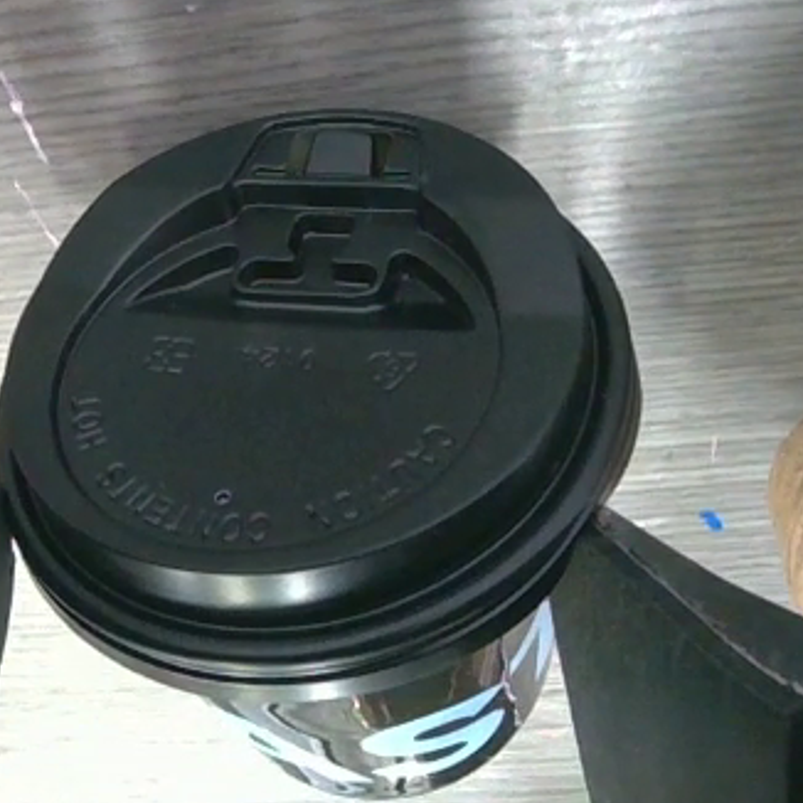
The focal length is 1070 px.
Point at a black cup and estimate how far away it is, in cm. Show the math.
Location: (318, 407)
Edge pixels: (20, 322), (576, 529)
Size in pixels = sqrt((576 - 20)^2 + (529 - 322)^2) = 593 px
Physical size: about 7.7 cm
Distance from the camera = focal length * physical size / size in pixels = 1070 * 7.7 / 593 = 13.9 cm
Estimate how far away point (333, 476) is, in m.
0.12
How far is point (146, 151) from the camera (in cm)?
17.7
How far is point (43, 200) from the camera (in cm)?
18.4
